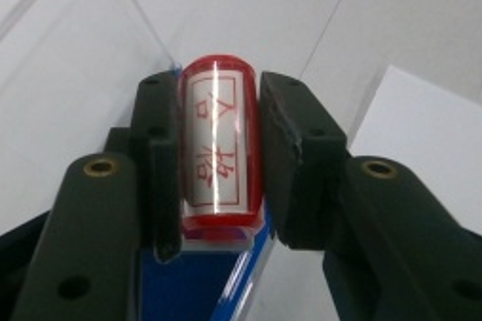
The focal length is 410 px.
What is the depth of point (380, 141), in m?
0.214
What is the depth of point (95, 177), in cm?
7.6
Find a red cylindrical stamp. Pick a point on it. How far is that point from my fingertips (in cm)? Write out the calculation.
Where the fingertips would meet: at (208, 128), depth: about 10.8 cm
Red cylindrical stamp: at (221, 169), depth: about 10.3 cm
Ahead = object depth - fingertip depth = 10.3 - 10.8 = -0.5 cm
Right of the fingertips: about 0.3 cm
Down from the fingertips: about 1.0 cm
Straight-line distance = sqrt(ahead^2 + right^2 + down^2) = sqrt((-0.5)^2 + 0.3^2 + 1.0^2) = 1.2 cm
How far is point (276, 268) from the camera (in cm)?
19.5
